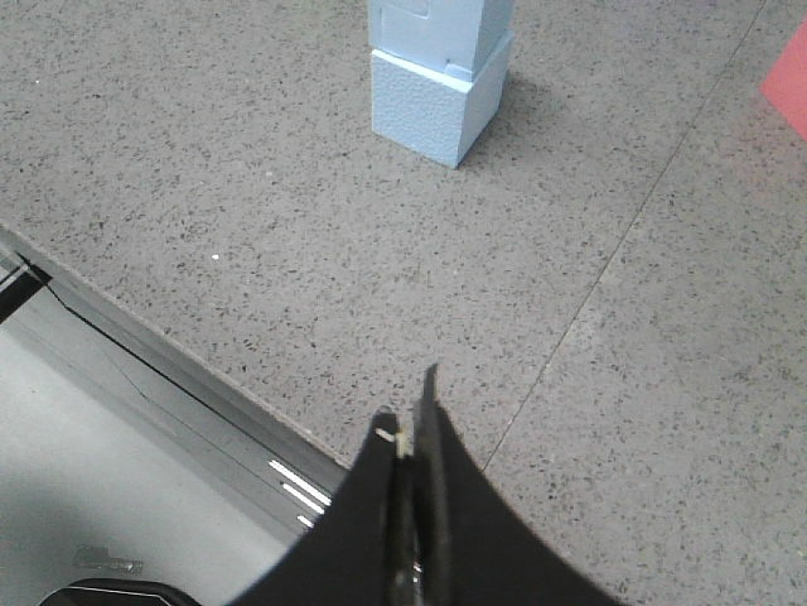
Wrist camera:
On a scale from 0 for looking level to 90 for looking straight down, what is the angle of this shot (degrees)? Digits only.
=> 61
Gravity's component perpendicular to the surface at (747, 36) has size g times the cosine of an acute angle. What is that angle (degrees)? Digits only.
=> 0
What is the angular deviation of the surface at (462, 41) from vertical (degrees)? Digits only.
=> 1
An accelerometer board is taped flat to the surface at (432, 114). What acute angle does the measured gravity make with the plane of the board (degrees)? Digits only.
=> 1
